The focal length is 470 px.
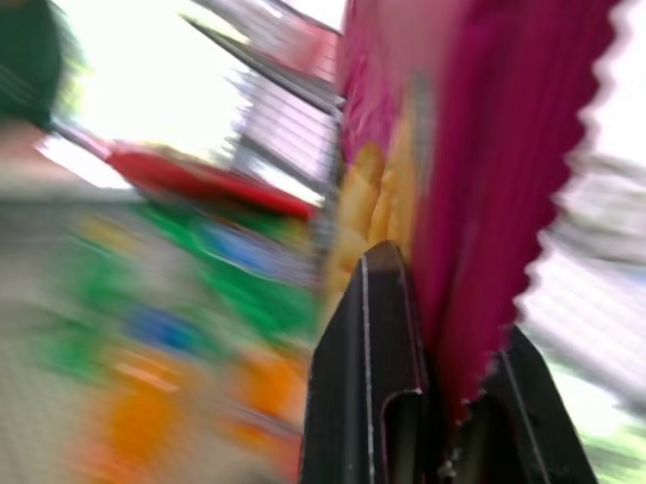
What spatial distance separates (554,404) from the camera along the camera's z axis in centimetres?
6.4

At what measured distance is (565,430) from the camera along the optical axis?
2.43 inches

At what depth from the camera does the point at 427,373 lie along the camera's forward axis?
0.063 metres

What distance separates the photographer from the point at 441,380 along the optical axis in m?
0.068

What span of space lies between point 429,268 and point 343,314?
0.047ft

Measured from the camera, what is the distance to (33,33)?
0.831 m

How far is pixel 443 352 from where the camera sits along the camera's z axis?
0.066m

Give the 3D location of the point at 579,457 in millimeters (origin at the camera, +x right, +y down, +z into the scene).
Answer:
(33, 28, 60)

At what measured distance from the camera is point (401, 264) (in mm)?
80

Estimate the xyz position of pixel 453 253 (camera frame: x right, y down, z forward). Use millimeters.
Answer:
(18, 2, 66)

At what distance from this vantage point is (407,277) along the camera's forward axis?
0.076 m

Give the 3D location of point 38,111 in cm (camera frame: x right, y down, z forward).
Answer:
(-50.6, -23.3, 84.4)

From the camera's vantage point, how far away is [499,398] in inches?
2.43
